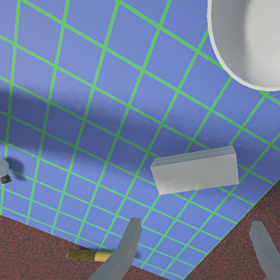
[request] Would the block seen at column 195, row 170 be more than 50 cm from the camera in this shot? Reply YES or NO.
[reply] NO
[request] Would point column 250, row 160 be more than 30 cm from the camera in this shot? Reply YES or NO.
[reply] NO
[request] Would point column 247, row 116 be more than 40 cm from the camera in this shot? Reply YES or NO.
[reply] NO
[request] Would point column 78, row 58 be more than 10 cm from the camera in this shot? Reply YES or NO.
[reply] YES
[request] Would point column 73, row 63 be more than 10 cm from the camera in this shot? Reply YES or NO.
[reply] YES
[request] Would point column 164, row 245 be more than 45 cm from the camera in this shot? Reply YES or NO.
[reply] NO
